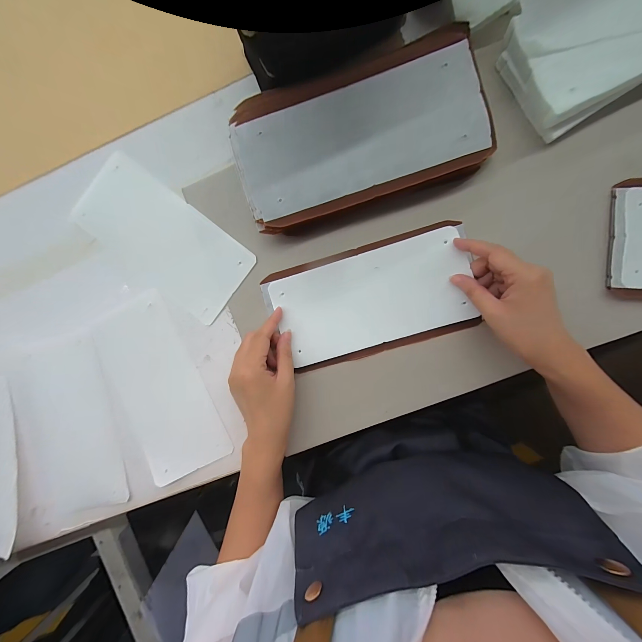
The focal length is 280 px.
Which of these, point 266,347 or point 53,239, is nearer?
point 266,347

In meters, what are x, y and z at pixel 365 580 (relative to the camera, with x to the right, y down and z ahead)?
(0.033, 0.188, 0.201)

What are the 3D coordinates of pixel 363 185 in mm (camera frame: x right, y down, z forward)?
(46, -147, 301)

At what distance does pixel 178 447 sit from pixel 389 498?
0.270 m

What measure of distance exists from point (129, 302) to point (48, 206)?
0.541ft

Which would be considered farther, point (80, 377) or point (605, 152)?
point (80, 377)

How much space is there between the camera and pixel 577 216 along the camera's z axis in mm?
314

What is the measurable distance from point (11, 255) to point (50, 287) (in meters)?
0.080

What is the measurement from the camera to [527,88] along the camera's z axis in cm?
29.6

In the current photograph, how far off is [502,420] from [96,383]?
1137 millimetres

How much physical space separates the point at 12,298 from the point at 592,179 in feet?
2.421

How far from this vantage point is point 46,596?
588 millimetres

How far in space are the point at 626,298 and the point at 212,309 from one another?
0.479 meters

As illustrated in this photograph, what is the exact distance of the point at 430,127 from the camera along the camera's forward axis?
0.943 feet

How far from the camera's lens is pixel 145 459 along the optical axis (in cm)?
36.3

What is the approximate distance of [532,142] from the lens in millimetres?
319

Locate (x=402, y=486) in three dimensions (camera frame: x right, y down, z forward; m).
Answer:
(0.076, 0.155, 0.259)

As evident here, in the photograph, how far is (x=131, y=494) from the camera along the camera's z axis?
36.2 cm

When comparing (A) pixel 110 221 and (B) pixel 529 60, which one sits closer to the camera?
(B) pixel 529 60

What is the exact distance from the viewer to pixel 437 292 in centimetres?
33.1

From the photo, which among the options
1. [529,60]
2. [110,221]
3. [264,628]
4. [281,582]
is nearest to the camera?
[264,628]

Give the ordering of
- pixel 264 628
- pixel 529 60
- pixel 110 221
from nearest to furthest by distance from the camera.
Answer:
pixel 264 628
pixel 529 60
pixel 110 221

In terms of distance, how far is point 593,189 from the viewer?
30.6 cm
